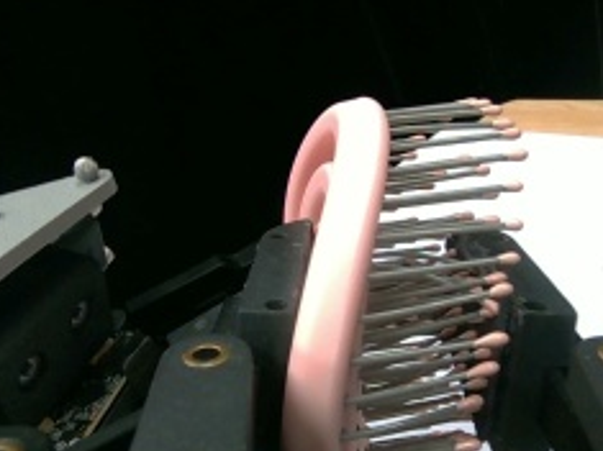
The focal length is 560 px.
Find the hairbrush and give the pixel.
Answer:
(360, 331)

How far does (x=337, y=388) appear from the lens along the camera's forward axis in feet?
0.24

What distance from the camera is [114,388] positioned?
151mm

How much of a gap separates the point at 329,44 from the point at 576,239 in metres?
1.04

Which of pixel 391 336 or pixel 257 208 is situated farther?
pixel 257 208

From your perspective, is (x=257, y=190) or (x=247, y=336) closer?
(x=247, y=336)

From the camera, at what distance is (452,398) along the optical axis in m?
0.09

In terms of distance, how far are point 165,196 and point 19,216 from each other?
102.4cm

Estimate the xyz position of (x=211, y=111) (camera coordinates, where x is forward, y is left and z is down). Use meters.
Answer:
(1.175, 0.182, -0.234)

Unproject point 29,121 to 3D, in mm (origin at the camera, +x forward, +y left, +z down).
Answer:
(979, 457, -174)

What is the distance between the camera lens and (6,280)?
14.5 cm

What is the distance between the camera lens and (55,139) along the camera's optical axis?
1.01 meters

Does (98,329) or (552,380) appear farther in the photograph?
(98,329)

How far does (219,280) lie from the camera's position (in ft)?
0.60

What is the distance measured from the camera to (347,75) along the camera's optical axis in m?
1.37

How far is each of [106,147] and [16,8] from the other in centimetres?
25.7

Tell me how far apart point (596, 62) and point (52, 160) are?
1225 millimetres

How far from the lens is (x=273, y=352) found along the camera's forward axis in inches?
3.06
